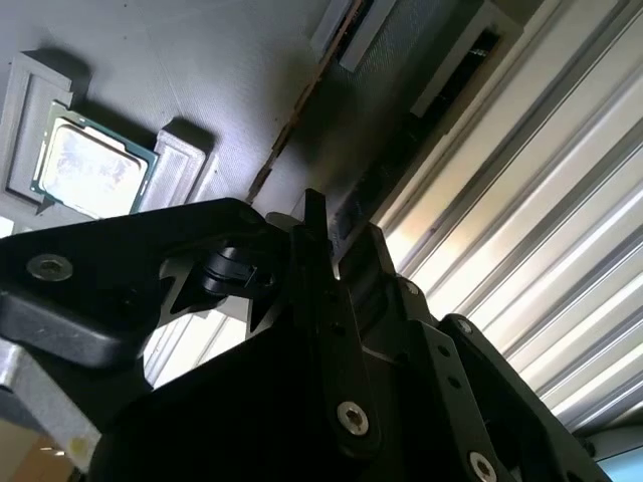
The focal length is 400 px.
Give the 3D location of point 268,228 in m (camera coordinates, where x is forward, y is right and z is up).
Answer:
(0.113, -0.015, 0.003)

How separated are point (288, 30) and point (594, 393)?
253 millimetres

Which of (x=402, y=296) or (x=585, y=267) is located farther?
(x=585, y=267)

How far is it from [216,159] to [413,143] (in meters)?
0.073

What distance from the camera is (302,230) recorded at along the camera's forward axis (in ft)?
0.384

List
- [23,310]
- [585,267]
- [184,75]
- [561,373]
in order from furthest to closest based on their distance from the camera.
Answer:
[561,373] > [585,267] > [184,75] > [23,310]

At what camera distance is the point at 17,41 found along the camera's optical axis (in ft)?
0.429

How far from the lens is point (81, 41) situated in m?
0.131

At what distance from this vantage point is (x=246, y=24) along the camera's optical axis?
12.9cm

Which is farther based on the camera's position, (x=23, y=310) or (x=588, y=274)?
(x=588, y=274)

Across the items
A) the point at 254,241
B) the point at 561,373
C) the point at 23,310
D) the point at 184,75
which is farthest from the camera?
the point at 561,373

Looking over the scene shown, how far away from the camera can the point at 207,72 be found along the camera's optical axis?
0.447ft

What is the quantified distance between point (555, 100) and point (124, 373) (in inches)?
6.51

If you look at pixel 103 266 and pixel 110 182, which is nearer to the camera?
pixel 103 266

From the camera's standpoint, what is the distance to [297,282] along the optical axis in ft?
0.305

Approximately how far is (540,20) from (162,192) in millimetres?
148

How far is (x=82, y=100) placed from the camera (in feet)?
0.457

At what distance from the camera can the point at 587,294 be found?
19.4 cm

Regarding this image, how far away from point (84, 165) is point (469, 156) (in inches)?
5.72

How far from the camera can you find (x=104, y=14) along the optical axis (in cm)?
12.7

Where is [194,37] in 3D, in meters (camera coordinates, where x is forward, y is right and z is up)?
(0.131, -0.042, 0.067)

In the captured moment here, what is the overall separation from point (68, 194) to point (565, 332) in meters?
0.239

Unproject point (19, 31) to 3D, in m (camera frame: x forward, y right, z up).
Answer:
(0.129, -0.099, 0.069)
